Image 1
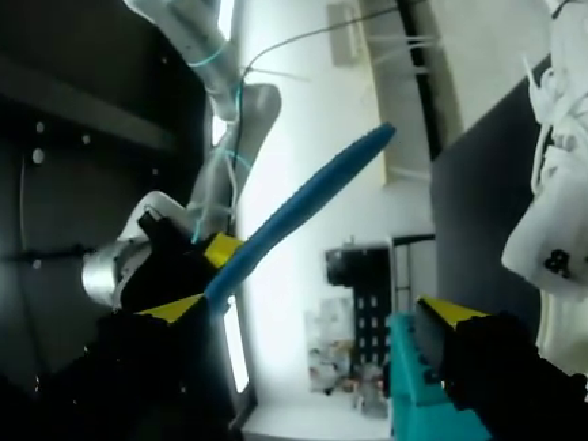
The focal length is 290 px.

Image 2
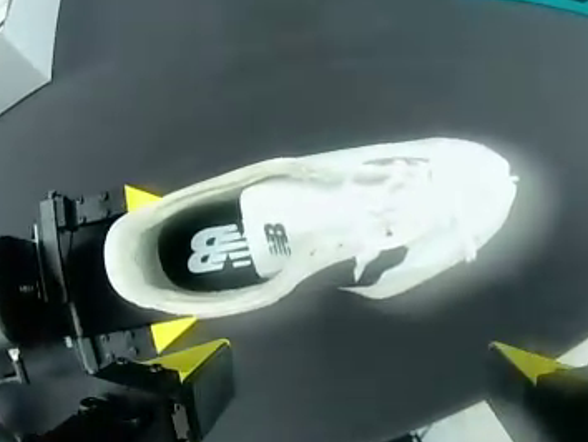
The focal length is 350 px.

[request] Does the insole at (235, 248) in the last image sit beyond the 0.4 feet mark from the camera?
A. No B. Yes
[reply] B. Yes
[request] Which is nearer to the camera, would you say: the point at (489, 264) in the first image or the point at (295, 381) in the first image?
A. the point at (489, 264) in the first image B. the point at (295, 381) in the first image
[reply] A. the point at (489, 264) in the first image
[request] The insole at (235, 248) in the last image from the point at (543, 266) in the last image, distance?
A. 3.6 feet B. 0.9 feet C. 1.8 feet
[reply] B. 0.9 feet
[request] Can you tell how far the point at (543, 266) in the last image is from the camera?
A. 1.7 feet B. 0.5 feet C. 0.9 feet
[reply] C. 0.9 feet
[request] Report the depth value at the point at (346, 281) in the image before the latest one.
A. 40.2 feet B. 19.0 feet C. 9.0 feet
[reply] C. 9.0 feet
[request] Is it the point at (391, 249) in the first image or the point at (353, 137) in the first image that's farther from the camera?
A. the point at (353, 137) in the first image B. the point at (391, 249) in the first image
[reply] A. the point at (353, 137) in the first image
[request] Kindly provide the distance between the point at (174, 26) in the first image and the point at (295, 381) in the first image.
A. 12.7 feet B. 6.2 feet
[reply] A. 12.7 feet
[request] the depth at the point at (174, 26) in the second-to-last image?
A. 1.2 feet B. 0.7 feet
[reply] A. 1.2 feet
